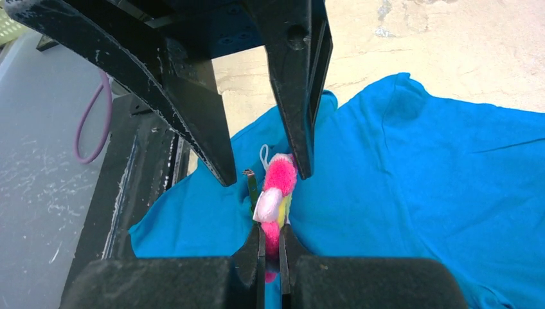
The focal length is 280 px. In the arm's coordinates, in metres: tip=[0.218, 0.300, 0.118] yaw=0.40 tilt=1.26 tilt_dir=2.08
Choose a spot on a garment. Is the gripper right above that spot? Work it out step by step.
Garment: pixel (425, 187)
Spot straight below the gripper: (273, 226)
Error right in the image ≈ 0.097 m
Error up in the image ≈ 0.050 m
Image right, in the arm's axes = (cos(yaw), sin(yaw)) = (cos(0.40), sin(0.40)) = (0.921, 0.389)
Image up, in the arm's axes = (-sin(yaw), cos(yaw)) = (-0.389, 0.921)
Move = error right × image right + error up × image up = 0.097 × (0.921, 0.389) + 0.050 × (-0.389, 0.921) = (0.070, 0.084) m
Target = tip + move = (0.218, 0.300) + (0.070, 0.084) = (0.288, 0.384) m
Distance to move = √(0.070² + 0.084²) = 0.109 m
Lined up (within 0.02 m)? 0.109 ≥ 0.02, so no
